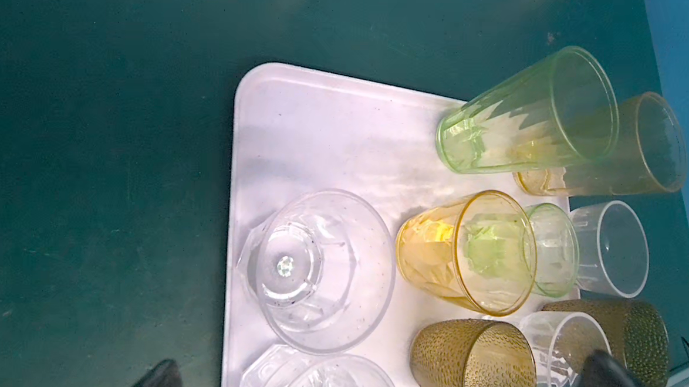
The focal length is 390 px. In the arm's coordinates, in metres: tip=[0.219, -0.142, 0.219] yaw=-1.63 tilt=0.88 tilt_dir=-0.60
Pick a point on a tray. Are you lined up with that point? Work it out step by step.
Tray: at (327, 129)
Spot straight below the gripper: (213, 300)
Error right in the image ≈ 0.076 m
Error up in the image ≈ 0.120 m
Image right, in the arm's axes = (cos(yaw), sin(yaw)) = (cos(-1.63), sin(-1.63)) = (-0.059, -0.998)
Image up, in the arm's axes = (-sin(yaw), cos(yaw)) = (0.998, -0.059)
Move = error right · image right + error up · image up = 0.076 · (-0.059, -0.998) + 0.120 · (0.998, -0.059) = (0.115, -0.083) m
Goal = tip + move = (0.219, -0.142) + (0.115, -0.083) = (0.334, -0.225) m
Distance to move = √(0.115² + (-0.083)²) = 0.142 m
Lined up (within 0.02 m)? 0.142 ≥ 0.02, so no
